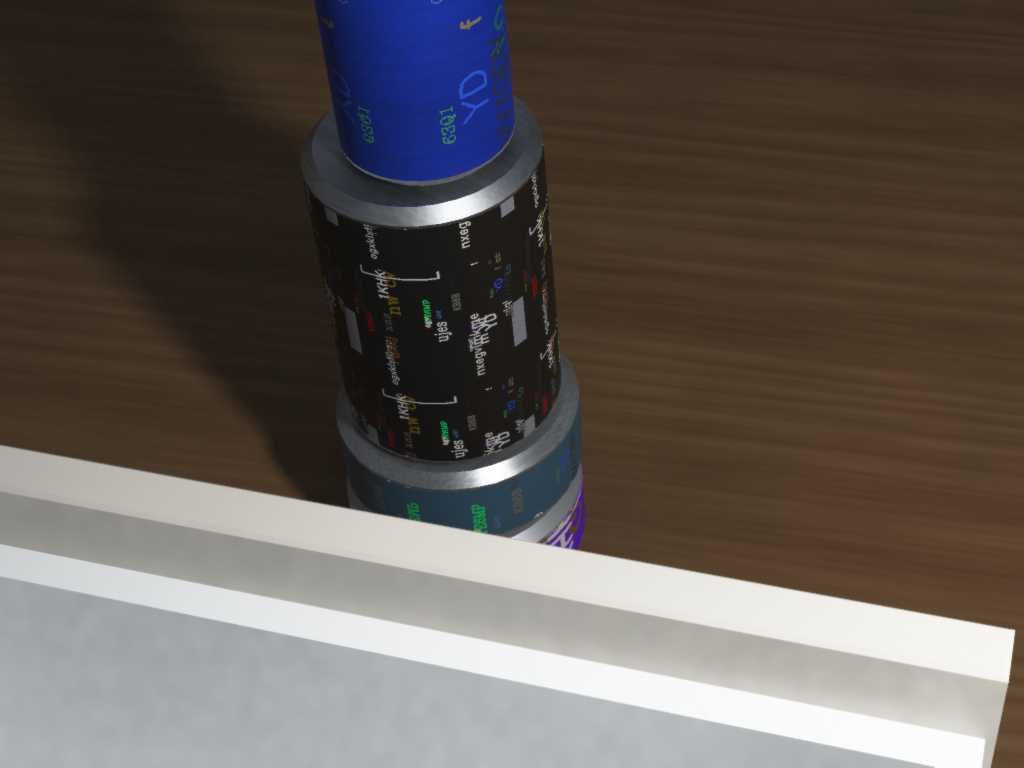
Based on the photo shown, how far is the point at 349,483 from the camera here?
643 mm

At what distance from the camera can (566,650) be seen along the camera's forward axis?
35.1 centimetres

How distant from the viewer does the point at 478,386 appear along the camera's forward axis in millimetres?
566

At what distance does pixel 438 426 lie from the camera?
57.7cm

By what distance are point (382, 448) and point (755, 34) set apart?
37.3 cm

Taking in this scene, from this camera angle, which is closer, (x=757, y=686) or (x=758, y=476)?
(x=757, y=686)

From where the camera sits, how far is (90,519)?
36.8 centimetres

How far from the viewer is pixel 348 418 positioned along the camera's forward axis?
61.3cm

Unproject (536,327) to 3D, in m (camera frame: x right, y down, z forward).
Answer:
(0.008, -0.018, 0.569)

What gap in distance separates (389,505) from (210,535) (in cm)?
25.0

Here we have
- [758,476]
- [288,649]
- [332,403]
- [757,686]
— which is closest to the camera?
[757,686]

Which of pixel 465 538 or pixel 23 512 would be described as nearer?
pixel 465 538

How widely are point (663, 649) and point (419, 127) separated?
0.211m

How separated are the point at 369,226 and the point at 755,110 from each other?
35.8 centimetres

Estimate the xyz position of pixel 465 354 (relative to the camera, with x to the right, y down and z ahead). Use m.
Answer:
(-0.014, -0.009, 0.555)

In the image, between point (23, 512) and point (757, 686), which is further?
point (23, 512)

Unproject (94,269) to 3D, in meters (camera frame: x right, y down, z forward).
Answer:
(-0.184, -0.050, 0.787)

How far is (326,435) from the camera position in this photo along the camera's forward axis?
70.5 centimetres

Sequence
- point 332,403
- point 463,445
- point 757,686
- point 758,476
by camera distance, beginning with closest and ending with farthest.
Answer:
point 757,686, point 463,445, point 758,476, point 332,403

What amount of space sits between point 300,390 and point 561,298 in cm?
11.7

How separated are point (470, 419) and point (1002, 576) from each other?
203 mm

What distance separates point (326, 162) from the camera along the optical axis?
1.755 ft

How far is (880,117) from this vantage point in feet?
2.697
